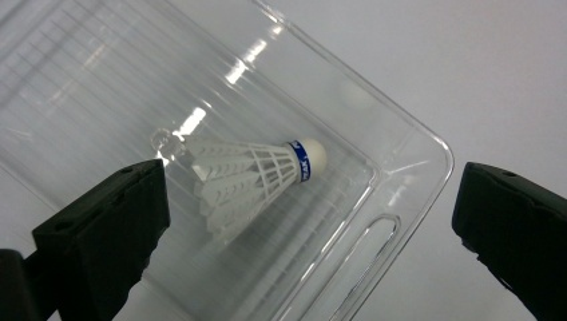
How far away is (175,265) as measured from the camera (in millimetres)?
183

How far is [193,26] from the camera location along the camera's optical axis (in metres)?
0.20

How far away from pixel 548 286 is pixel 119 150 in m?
0.21

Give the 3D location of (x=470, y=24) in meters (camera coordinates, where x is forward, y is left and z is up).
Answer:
(0.214, -0.138, 0.101)

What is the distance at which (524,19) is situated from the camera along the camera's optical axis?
0.710ft

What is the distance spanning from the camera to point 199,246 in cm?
18.6

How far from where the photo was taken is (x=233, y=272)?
0.18m

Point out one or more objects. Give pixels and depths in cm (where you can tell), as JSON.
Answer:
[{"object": "blue band", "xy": [302, 162]}, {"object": "tray", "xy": [407, 174], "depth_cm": 19.8}, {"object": "white shuttlecock", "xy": [250, 181], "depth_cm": 15.4}]

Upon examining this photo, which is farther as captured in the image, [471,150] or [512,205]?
[471,150]

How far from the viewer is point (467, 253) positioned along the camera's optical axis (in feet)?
0.64

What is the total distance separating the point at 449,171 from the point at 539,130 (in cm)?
7.5

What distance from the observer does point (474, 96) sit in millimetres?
207

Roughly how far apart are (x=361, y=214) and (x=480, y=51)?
0.15 m

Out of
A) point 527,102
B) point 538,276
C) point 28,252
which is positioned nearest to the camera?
point 538,276

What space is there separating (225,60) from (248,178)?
0.09 m

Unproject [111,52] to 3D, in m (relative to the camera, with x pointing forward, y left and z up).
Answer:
(0.197, 0.118, 0.074)

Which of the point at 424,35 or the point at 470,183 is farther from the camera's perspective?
the point at 424,35

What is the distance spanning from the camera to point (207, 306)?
0.18 m
